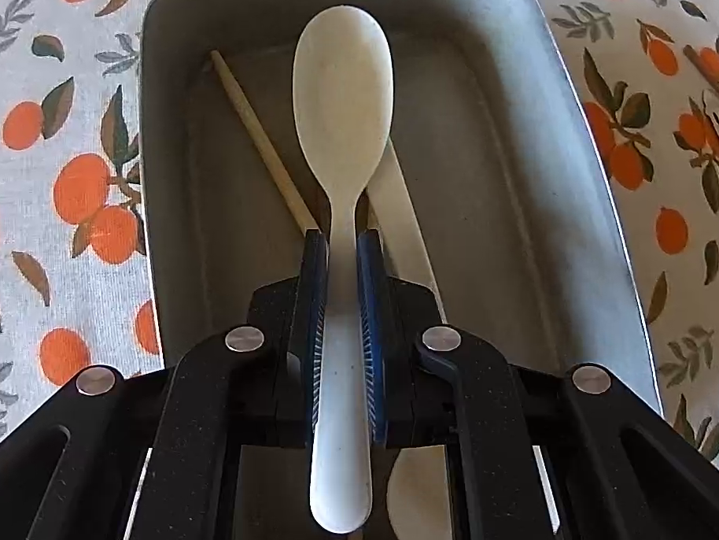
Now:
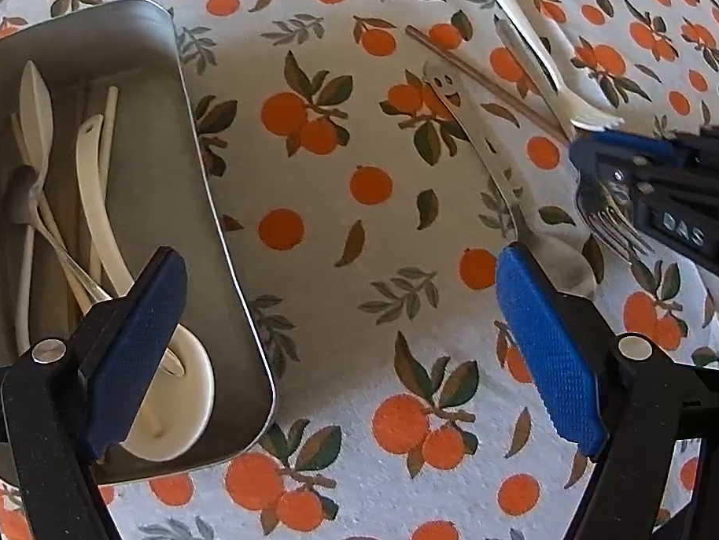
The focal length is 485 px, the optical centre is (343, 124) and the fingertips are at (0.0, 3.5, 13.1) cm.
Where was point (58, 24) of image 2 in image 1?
out of view
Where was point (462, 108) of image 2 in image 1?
out of view
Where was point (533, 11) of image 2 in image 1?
out of view
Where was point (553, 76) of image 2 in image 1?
out of view
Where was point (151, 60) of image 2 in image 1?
[437, 26]
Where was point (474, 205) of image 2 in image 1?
out of view
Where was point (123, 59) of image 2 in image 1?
[392, 14]
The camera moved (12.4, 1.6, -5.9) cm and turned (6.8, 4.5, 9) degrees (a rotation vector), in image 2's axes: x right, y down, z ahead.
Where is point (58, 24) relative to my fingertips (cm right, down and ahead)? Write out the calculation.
Match in image 1: out of view, so can't triangulate
Estimated depth ~ 21.3 cm
Right of the camera ~ -14.5 cm
Down from the camera ~ -5.1 cm
From the fingertips = (right, down, depth) - fingertips = (-14.5, -5.1, 21.3) - (0.0, 3.5, 13.1) = (-14.5, -8.6, 8.2) cm
If I closed now, would that point be between the fingertips? no
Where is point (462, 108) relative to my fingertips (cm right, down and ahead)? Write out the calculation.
Match in image 1: out of view, so can't triangulate
Estimated depth ~ 26.5 cm
Right of the camera = (x - centre x) * depth / focal length = (462 - 343) * 26.5 / 485 = 6.5 cm
Down from the camera = (y - centre y) * depth / focal length = (108 - 124) * 26.5 / 485 = -0.9 cm
From the fingertips = (right, down, depth) - fingertips = (6.5, -0.9, 26.5) - (0.0, 3.5, 13.1) = (6.5, -4.4, 13.4) cm
If I closed now, would that point be between the fingertips? no
